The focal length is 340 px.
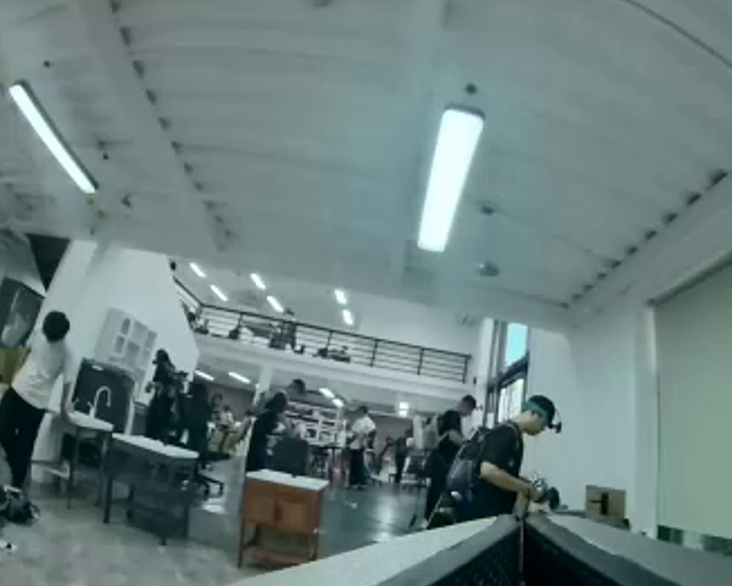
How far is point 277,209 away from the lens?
10.372 ft

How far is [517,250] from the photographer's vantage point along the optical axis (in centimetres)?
271.7

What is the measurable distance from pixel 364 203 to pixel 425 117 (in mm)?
970

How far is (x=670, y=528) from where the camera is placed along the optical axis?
1.342m

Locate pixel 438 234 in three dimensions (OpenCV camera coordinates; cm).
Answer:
(45.9, -39.3, 224.8)

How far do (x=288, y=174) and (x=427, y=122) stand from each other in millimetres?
1186

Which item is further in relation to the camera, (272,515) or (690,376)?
(272,515)

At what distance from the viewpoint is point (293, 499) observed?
98.72 inches

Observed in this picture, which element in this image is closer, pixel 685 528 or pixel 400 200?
pixel 685 528

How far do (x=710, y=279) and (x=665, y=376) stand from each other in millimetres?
821

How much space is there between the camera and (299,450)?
3.752 m

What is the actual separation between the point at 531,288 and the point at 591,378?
111.7cm

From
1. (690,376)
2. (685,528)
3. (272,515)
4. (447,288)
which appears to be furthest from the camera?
(447,288)

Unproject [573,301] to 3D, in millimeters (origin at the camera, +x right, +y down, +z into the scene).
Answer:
(2101, 41, 3080)

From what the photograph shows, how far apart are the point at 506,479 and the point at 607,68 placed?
7.169 feet

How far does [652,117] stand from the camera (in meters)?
1.285

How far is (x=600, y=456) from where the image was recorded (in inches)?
82.44

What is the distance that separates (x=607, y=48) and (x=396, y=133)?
1.253 m

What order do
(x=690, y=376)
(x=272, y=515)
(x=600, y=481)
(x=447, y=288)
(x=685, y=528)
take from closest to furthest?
1. (x=685, y=528)
2. (x=690, y=376)
3. (x=600, y=481)
4. (x=272, y=515)
5. (x=447, y=288)

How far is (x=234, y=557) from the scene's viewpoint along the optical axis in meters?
2.483

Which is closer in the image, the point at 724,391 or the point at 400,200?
the point at 724,391

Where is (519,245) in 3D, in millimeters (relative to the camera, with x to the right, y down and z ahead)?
(1239, -430, 2659)

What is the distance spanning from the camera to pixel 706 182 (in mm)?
1384
